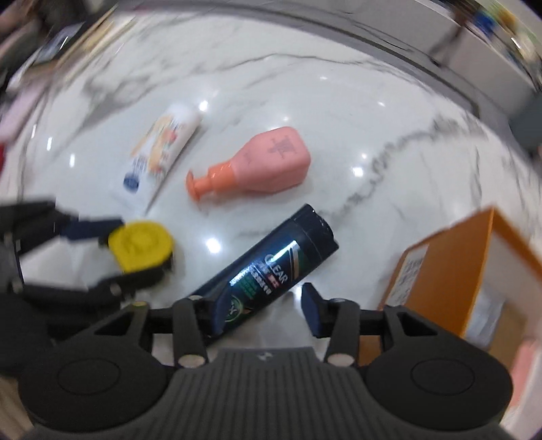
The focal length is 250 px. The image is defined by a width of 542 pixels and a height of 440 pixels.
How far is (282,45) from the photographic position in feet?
0.989

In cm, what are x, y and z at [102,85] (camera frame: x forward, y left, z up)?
(27.7, 24.9, 21.4)

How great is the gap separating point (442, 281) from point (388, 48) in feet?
4.557

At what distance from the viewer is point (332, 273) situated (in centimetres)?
20.3

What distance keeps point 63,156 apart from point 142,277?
0.230 m

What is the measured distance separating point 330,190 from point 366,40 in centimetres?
128.3

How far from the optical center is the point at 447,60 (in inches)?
36.28

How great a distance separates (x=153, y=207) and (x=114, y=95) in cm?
19.9

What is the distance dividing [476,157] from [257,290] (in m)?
0.339

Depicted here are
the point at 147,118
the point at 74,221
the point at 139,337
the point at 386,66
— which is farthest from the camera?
the point at 386,66

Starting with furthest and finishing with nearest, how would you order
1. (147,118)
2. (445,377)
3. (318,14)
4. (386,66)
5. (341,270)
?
(318,14), (386,66), (147,118), (341,270), (445,377)

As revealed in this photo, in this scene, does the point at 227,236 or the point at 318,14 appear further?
the point at 318,14

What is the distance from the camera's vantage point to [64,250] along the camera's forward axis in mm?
200

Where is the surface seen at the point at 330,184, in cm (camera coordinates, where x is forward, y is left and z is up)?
(22.8, -5.8, 4.0)

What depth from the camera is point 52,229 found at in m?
0.131

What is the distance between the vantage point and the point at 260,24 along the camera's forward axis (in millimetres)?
325

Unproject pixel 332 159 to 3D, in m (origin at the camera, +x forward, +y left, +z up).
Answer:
(0.237, -0.064, 0.067)

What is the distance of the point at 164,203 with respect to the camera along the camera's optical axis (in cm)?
21.8

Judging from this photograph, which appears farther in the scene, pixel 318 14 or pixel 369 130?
pixel 318 14

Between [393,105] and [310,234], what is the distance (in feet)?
0.754

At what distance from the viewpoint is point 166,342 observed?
179mm

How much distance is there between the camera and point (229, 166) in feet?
0.630

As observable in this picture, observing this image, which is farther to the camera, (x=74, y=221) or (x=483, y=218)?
(x=74, y=221)
